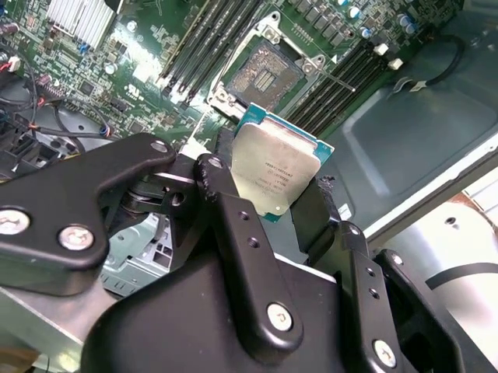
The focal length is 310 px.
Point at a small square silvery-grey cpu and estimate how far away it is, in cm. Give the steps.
Pixel: (274, 166)
Opposite edges: (232, 143), (305, 186)
Apparent size = sqrt((305 - 232)^2 + (186 - 143)^2) = 85 px
True size ≈ 4.1 cm
Distance = focal length * true size / apparent size = 310 * 4.1 / 85 = 15.0 cm
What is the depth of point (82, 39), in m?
0.268
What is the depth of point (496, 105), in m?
0.185
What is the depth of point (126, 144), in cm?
9.6
